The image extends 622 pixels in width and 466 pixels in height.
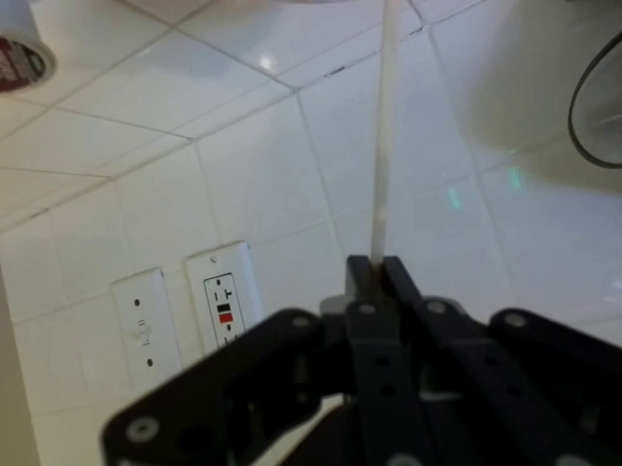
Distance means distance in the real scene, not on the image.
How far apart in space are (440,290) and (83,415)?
1.361 ft

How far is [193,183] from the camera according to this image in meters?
0.447

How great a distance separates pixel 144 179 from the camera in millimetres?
474

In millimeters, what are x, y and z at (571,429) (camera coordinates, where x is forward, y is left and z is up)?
(78, -41, -31)

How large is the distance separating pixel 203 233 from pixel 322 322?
0.337m

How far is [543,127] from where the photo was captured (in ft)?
1.044

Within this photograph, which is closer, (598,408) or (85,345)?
(598,408)

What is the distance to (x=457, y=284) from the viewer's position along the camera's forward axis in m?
0.342

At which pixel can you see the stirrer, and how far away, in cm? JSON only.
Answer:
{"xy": [385, 129], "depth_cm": 17.2}

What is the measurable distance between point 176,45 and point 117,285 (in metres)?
0.290

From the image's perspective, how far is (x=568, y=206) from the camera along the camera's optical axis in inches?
12.29

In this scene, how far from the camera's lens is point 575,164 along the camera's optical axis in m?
0.311

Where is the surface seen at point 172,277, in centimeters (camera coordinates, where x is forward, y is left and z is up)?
(45.8, 13.5, -4.4)

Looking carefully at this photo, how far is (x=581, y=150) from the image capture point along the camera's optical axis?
29.5 centimetres

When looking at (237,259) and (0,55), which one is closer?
(0,55)

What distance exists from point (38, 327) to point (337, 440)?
57.5cm

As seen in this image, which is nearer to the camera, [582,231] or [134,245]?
[582,231]

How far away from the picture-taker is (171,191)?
18.07 inches
